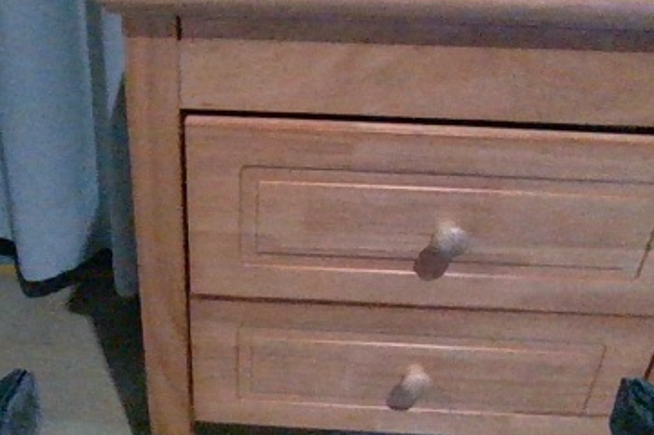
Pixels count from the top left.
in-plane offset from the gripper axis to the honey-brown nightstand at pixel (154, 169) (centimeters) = 7.5 to the left and 11.8 down
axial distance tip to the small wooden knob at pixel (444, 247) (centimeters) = 34.3
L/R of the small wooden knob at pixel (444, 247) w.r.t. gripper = right
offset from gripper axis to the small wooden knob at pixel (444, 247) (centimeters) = 11.6 to the right and 17.0 down
